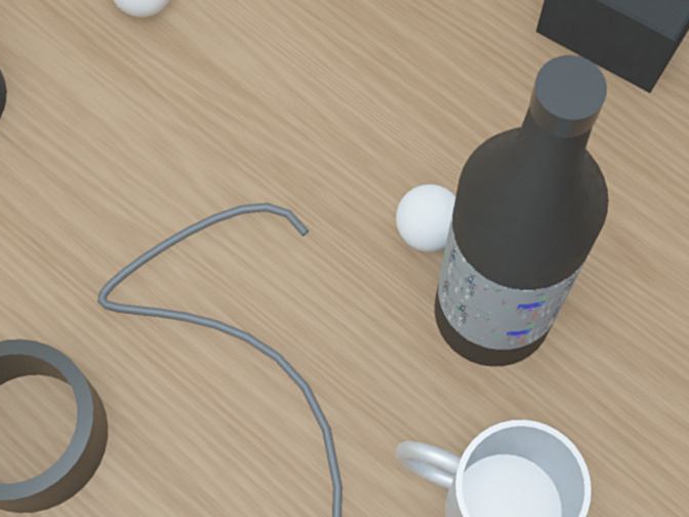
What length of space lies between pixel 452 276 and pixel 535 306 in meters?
0.05

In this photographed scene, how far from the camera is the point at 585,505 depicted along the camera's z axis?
671mm

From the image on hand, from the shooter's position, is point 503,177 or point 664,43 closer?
point 503,177

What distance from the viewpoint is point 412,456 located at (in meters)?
0.70

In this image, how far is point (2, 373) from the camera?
0.77 metres

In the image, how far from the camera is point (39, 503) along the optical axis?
2.411ft

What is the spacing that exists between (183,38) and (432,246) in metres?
0.23

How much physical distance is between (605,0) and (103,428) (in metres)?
0.41

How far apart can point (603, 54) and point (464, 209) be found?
0.910 feet

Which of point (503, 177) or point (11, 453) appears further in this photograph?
point (11, 453)

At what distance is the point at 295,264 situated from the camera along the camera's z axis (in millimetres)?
810

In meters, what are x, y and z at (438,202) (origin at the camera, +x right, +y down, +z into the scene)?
(0.058, -0.035, 0.778)

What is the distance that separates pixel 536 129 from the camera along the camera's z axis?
0.53 meters

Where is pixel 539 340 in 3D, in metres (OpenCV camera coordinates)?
(0.119, 0.050, 0.760)

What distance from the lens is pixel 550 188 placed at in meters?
0.57

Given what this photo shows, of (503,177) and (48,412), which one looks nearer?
(503,177)

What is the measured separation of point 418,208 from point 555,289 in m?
0.15

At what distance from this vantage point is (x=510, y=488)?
0.76 m

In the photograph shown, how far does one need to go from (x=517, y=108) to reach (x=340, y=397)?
23.3 centimetres

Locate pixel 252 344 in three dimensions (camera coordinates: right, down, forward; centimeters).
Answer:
(-5.7, 5.4, 78.6)

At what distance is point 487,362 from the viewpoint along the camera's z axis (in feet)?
2.55
